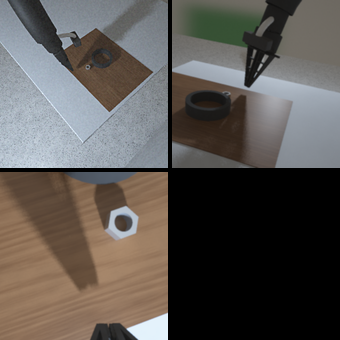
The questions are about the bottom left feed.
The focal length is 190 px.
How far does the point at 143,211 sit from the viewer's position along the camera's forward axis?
14.4cm

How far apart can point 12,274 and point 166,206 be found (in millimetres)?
121

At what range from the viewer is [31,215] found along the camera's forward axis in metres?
0.131

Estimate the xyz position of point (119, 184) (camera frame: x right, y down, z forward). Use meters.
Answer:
(0.025, -0.051, 0.142)

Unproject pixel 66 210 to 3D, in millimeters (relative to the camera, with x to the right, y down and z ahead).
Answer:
(-12, -32, 135)

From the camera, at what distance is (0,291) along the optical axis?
126 millimetres

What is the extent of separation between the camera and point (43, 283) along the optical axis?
13.0cm

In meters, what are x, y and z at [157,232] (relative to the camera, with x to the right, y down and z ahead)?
(0.054, -0.017, 0.145)

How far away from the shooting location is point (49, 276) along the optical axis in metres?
0.131

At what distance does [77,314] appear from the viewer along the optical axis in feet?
0.438

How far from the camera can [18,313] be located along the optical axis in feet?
0.417

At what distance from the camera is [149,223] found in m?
0.145

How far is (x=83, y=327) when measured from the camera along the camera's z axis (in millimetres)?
134
